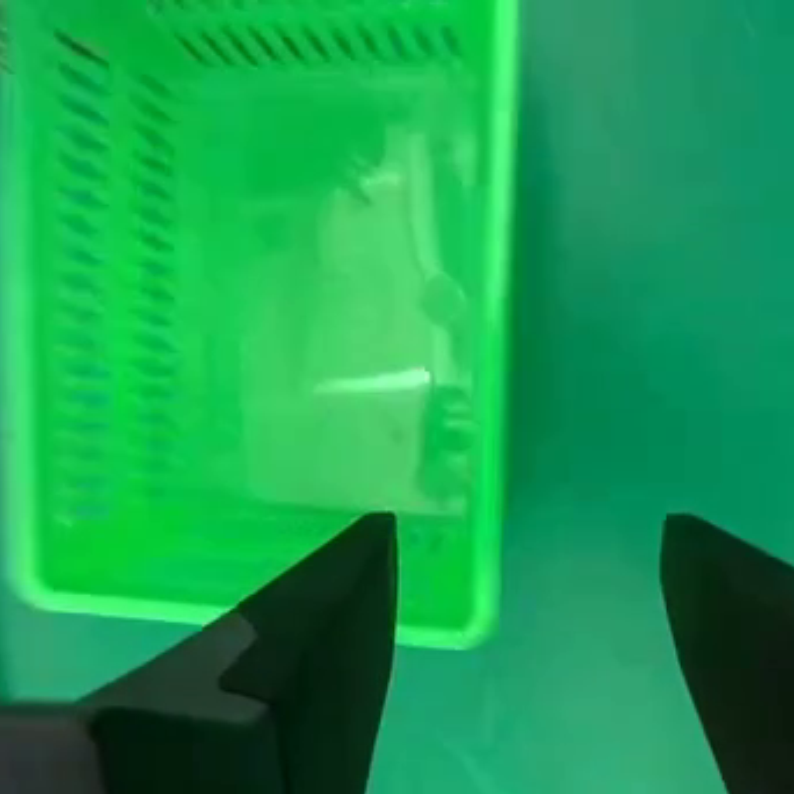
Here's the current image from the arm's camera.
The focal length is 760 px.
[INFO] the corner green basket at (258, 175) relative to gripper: left 2.8 inches, up 1.9 inches, forward 5.0 inches
